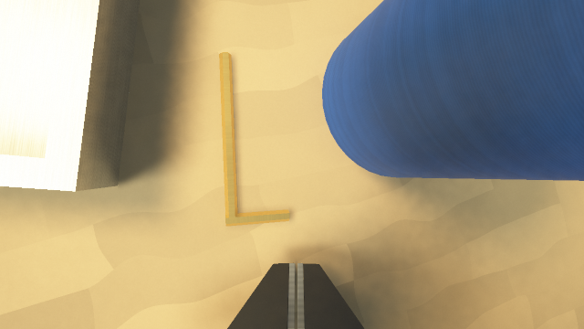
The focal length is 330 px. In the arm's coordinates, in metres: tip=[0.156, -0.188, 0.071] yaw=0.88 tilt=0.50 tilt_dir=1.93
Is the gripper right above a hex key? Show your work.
Hex key: pixel (231, 156)
Going straight down, the gripper lands at: (287, 258)
Error right in the picture ≈ -0.022 m
Error up in the picture ≈ 0.039 m
Picture right, in the arm's axes = (cos(yaw), sin(yaw)) = (cos(0.88), sin(0.88)) = (0.637, 0.771)
Picture up, in the arm's axes = (-sin(yaw), cos(yaw)) = (-0.771, 0.637)
Move = error right * picture right + error up * picture up = -0.022 * (0.637, 0.771) + 0.039 * (-0.771, 0.637) = (-0.044, 0.008) m
Target = tip + move = (0.156, -0.188) + (-0.044, 0.008) = (0.112, -0.180) m
Distance to move = sqrt((-0.044)^2 + 0.008^2) = 0.045 m
Lined up (within 0.02 m)? 0.045 >= 0.02, so no
